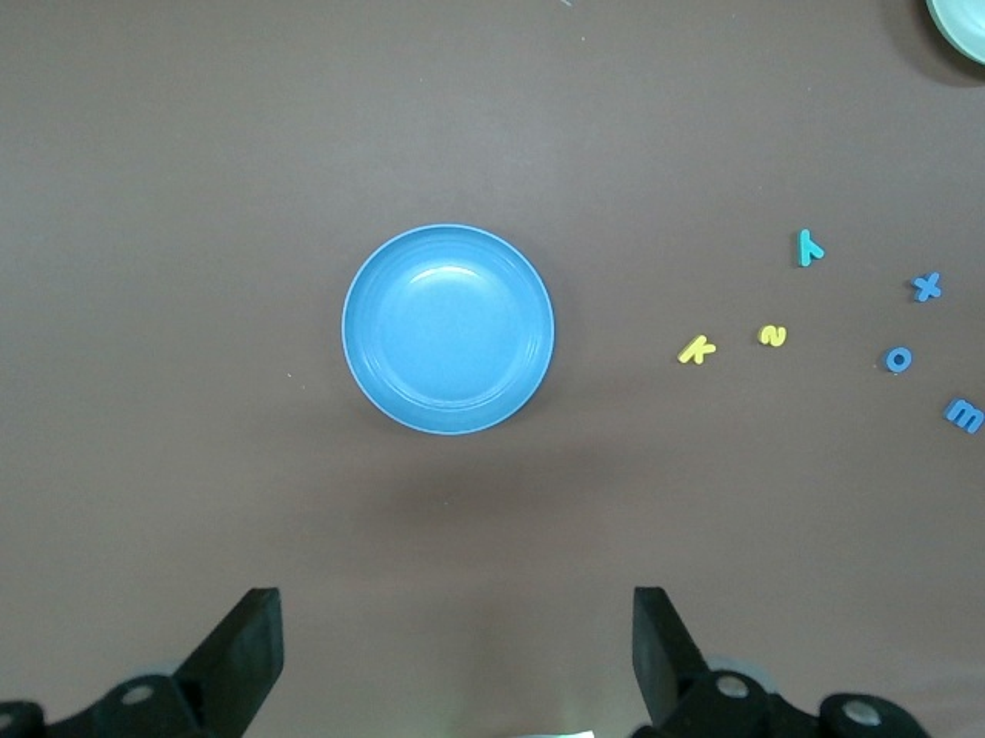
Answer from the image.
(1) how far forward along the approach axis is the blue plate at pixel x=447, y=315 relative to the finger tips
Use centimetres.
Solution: 41.5 cm
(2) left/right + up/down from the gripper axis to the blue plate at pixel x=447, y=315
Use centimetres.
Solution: 3.8 cm left, then 8.3 cm up
